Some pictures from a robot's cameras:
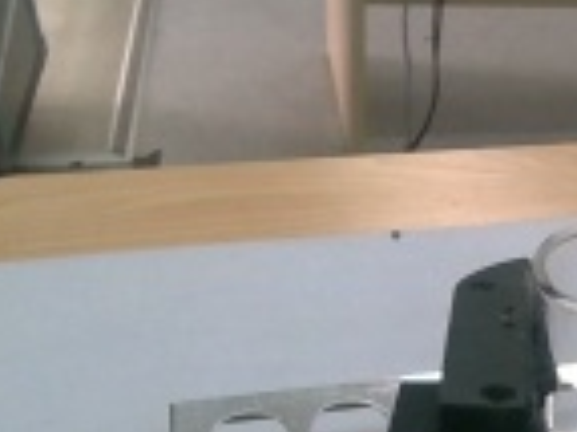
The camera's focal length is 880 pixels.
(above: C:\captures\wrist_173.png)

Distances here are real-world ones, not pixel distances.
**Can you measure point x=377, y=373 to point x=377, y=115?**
4.9 feet

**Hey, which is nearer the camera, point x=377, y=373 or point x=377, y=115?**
point x=377, y=373

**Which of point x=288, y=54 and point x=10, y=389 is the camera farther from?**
point x=288, y=54

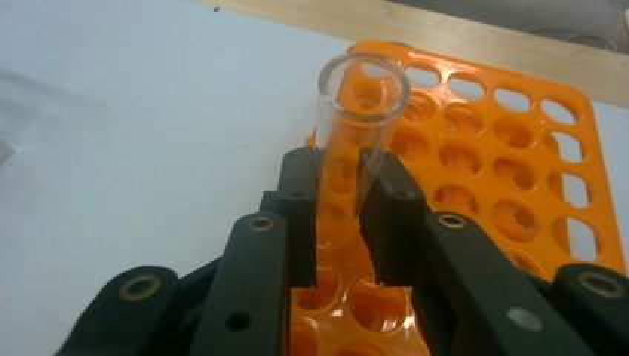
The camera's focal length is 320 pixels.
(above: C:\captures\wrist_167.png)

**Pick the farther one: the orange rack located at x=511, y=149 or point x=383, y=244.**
the orange rack located at x=511, y=149

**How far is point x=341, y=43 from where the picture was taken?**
0.8 feet

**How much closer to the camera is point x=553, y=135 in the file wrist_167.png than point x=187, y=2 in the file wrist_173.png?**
7.6 feet

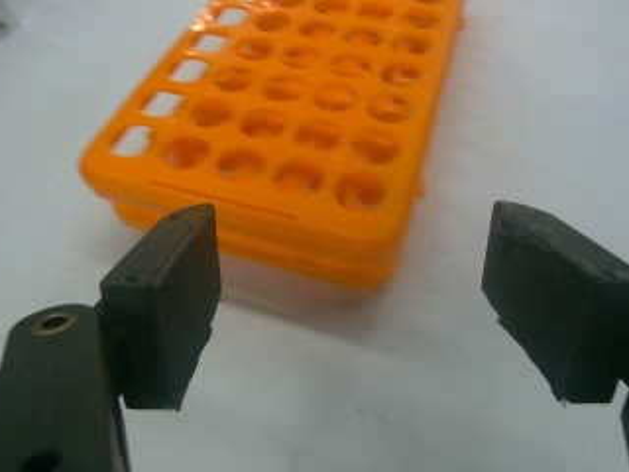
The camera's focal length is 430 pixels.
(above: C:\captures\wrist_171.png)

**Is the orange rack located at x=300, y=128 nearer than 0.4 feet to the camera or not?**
no

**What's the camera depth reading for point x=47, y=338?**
0.2 feet

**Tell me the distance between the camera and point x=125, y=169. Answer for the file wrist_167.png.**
0.6 feet

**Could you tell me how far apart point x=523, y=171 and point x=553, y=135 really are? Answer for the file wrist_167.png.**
0.1 feet

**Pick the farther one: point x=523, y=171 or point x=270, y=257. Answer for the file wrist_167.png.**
point x=523, y=171

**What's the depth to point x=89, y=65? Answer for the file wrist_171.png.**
0.9 feet

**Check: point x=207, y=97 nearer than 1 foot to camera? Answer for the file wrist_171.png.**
yes

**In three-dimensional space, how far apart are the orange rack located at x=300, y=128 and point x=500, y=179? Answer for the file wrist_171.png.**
0.4 feet

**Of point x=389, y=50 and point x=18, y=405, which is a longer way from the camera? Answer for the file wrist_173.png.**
point x=389, y=50

